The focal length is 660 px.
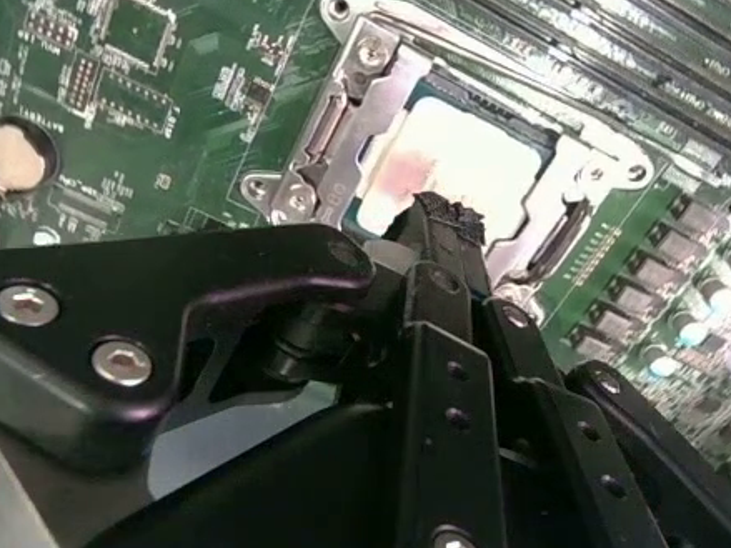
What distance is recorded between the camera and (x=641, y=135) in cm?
17.9

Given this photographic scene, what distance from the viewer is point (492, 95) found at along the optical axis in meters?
0.173

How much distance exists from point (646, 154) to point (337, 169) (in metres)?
0.087

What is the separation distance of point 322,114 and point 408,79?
0.025 metres

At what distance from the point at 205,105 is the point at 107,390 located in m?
0.133

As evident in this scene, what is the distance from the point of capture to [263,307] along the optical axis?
96mm

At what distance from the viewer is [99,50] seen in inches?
7.04

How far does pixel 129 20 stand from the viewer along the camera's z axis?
0.174m

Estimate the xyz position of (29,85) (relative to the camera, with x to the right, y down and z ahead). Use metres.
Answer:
(-0.093, -0.052, 0.185)

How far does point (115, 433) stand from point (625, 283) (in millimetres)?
168

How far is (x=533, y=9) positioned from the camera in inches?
6.47

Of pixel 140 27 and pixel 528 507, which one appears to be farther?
pixel 140 27

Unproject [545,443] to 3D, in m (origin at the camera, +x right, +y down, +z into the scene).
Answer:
(0.025, 0.024, 0.091)

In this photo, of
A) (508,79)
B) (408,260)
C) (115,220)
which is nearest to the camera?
(408,260)

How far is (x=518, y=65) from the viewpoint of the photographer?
17.1cm

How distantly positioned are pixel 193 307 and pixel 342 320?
0.031 m

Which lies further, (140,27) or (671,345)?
(671,345)

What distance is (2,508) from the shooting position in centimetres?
6.7

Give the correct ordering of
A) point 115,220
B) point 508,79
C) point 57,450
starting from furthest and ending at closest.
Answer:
point 115,220, point 508,79, point 57,450

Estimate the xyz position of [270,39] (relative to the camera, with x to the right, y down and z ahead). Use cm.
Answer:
(-2.5, -6.2, 17.4)

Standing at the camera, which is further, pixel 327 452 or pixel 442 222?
pixel 442 222

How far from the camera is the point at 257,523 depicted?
65 mm

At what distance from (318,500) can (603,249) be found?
15.2 centimetres
